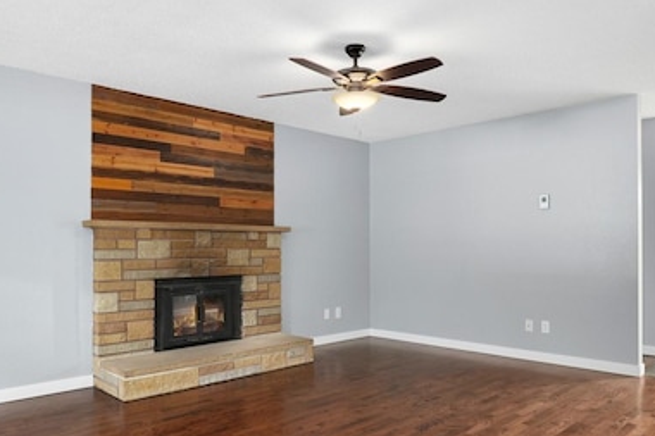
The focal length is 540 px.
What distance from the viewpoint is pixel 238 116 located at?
5.61m

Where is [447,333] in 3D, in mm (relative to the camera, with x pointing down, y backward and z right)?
(1340, -6187, 1372)

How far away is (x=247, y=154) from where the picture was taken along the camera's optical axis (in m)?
5.68

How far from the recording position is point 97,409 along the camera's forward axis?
12.4 feet

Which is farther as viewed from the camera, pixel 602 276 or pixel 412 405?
pixel 602 276

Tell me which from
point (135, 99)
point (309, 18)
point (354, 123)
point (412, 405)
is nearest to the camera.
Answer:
point (309, 18)

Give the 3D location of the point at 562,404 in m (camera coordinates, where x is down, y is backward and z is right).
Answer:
(1.38, -3.97, 1.73)

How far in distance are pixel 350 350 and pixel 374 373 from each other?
1.06 meters

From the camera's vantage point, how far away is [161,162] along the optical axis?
16.2 ft

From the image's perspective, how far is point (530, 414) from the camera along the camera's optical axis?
371 centimetres

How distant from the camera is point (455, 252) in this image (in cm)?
619

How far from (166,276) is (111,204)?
2.64 ft

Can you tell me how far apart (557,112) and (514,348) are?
2.44 metres

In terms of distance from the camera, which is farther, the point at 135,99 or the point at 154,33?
the point at 135,99

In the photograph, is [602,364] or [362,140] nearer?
[602,364]

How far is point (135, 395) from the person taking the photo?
4.00 m

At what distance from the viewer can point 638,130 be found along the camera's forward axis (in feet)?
16.2

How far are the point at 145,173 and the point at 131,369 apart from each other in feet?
5.80

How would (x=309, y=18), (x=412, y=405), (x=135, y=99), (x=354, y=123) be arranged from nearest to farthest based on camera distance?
(x=309, y=18) < (x=412, y=405) < (x=135, y=99) < (x=354, y=123)

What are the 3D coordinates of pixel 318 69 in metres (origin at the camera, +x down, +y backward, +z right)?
(-0.90, -3.33, -0.06)

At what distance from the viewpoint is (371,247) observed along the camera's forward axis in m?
7.00

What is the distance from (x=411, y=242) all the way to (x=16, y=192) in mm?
4289

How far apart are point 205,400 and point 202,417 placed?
0.42m
